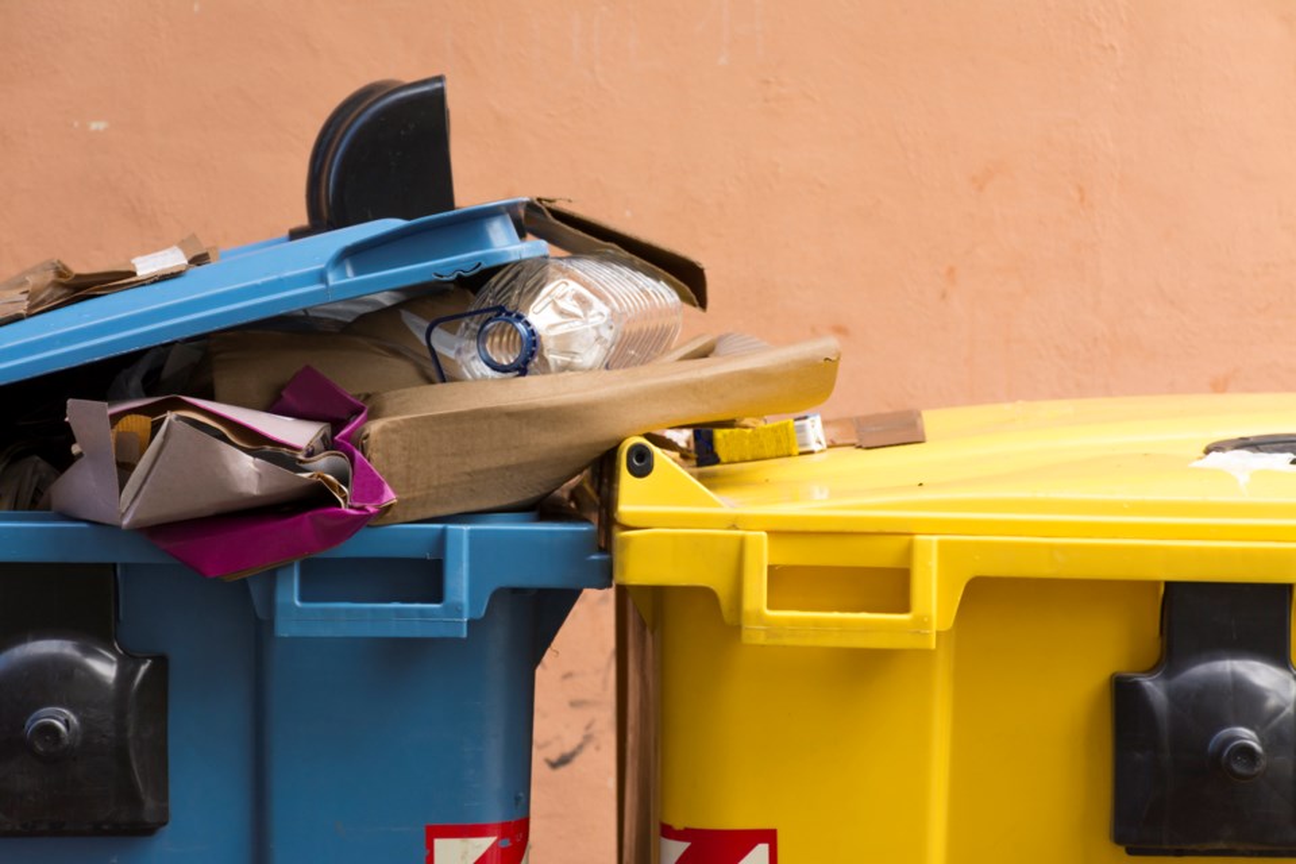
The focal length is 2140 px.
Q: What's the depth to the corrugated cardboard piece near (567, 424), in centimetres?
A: about 219.1 centimetres
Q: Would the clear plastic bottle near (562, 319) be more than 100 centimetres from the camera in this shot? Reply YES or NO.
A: YES
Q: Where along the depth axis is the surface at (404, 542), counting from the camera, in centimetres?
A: about 217.0 centimetres
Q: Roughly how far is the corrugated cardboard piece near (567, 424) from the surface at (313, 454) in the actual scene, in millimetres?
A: about 259 millimetres
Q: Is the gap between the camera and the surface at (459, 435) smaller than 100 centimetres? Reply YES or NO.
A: NO
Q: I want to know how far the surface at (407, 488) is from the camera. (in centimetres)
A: about 216.0 centimetres
